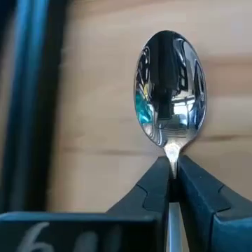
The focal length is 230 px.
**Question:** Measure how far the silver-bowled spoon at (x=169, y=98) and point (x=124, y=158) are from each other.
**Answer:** 41 mm

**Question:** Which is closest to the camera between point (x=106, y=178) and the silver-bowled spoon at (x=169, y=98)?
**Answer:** the silver-bowled spoon at (x=169, y=98)

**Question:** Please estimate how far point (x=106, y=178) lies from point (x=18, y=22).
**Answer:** 111 mm

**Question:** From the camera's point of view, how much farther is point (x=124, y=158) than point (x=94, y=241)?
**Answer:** 85 mm

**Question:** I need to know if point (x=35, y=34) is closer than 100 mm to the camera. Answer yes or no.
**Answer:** no

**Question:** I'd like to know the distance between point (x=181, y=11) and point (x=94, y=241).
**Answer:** 121 mm

